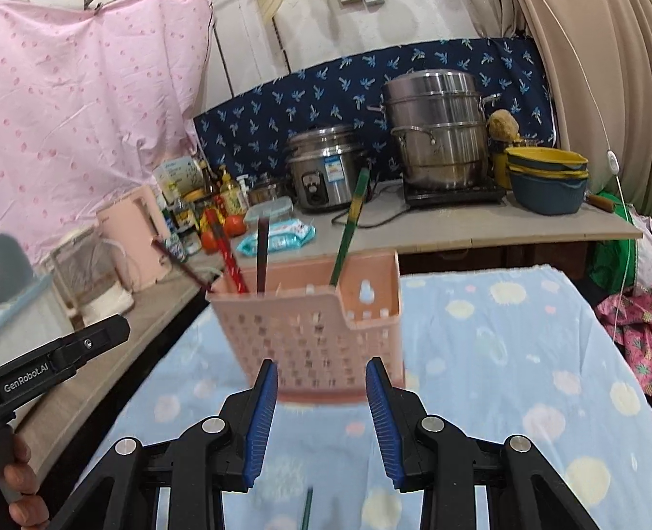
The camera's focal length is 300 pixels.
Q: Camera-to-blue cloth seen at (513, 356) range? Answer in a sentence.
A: The distance between the lens and the blue cloth seen at (513, 356) is 29.1 centimeters.
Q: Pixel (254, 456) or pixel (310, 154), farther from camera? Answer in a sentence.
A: In this photo, of pixel (254, 456) and pixel (310, 154), the more distant one is pixel (310, 154).
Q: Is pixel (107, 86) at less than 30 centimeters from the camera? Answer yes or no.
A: No.
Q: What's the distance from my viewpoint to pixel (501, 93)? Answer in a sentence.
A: Relative to the camera, pixel (501, 93) sits at a depth of 79.6 centimeters.
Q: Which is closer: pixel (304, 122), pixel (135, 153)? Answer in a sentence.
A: Comparing pixel (304, 122) with pixel (135, 153), the nearer to the camera is pixel (135, 153).
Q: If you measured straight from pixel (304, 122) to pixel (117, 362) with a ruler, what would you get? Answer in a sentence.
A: The straight-line distance between pixel (304, 122) and pixel (117, 362) is 101.3 centimeters.
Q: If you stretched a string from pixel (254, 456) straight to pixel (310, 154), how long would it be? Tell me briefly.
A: Straight-line distance, pixel (254, 456) to pixel (310, 154): 86.1 centimeters.
